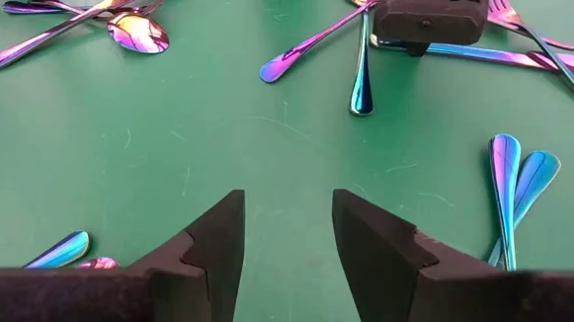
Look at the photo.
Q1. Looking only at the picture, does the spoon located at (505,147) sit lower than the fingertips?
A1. No.

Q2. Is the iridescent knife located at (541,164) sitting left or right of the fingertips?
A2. Right.

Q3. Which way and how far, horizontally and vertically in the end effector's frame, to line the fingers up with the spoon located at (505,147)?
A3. Right 15.6 cm; down 2.0 cm.

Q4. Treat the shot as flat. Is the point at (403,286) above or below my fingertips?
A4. Below.

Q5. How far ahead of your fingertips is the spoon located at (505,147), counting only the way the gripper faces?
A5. 10.4 cm.

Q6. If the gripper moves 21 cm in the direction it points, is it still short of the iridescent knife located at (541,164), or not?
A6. No.

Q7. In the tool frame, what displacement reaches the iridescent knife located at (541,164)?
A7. Right 17.6 cm; down 2.9 cm; forward 9.5 cm.

